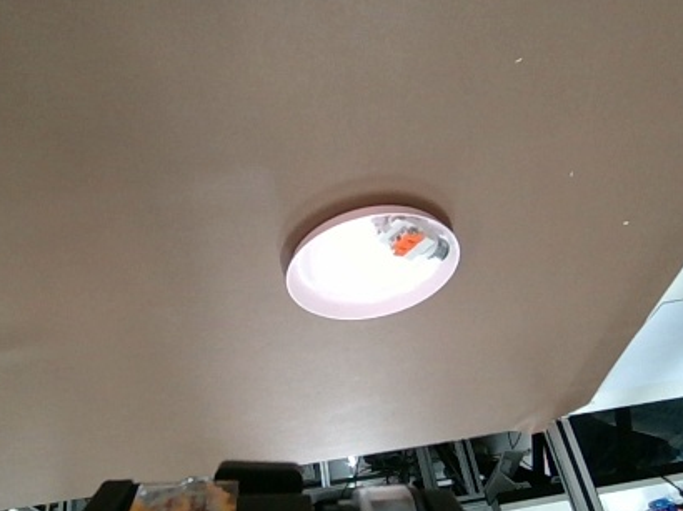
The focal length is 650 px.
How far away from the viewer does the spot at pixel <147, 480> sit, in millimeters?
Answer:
1084
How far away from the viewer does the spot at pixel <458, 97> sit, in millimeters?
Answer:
524
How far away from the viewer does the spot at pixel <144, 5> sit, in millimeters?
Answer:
419
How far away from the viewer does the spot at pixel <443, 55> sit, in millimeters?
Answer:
491
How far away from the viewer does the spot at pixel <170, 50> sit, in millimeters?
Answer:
447
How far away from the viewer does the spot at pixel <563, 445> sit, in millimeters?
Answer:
1124
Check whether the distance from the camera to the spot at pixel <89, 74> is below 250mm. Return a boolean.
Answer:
false
